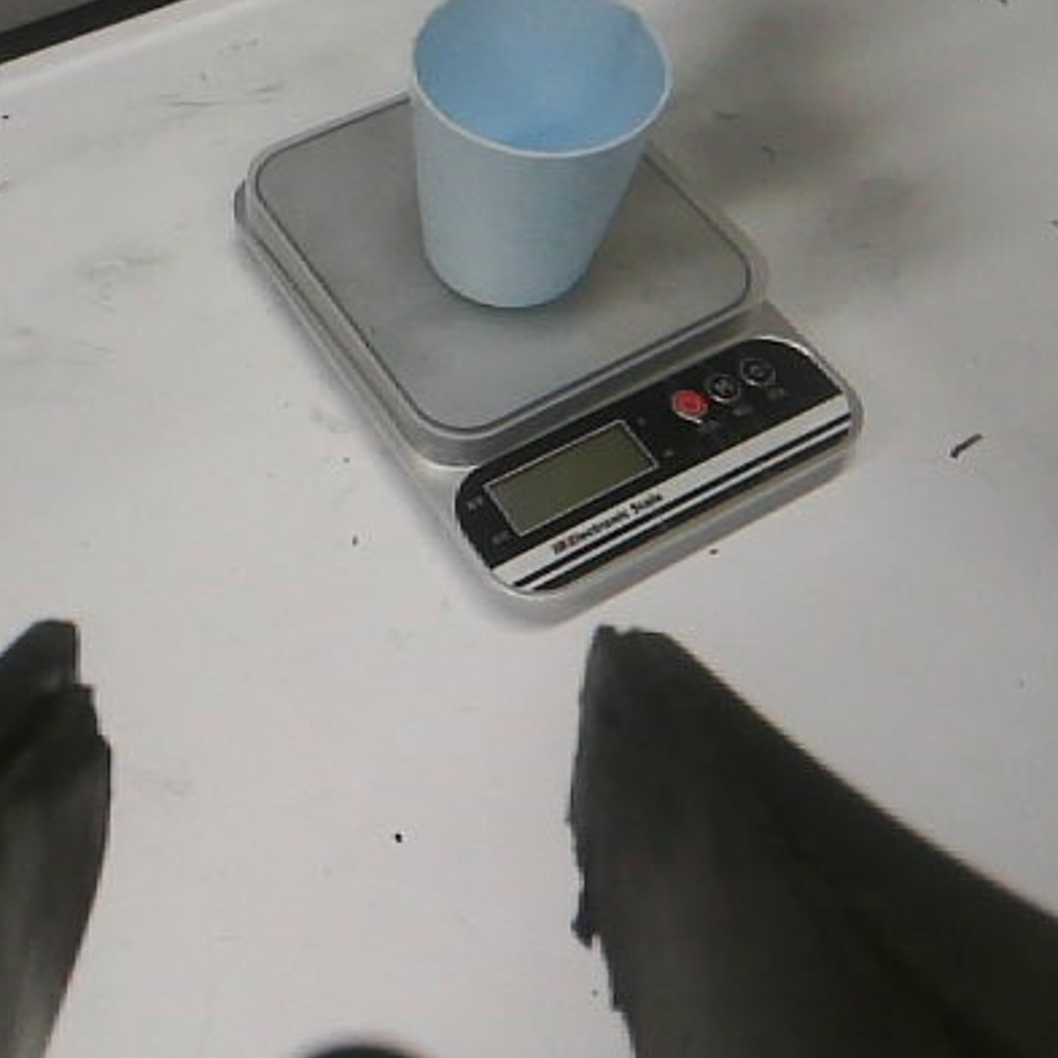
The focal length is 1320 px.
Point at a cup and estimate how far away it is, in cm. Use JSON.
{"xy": [542, 79], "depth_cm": 42.0}
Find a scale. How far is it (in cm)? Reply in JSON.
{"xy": [596, 434], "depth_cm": 42.8}
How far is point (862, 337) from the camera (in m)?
0.483
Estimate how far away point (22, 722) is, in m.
0.100
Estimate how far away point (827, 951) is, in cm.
7.7
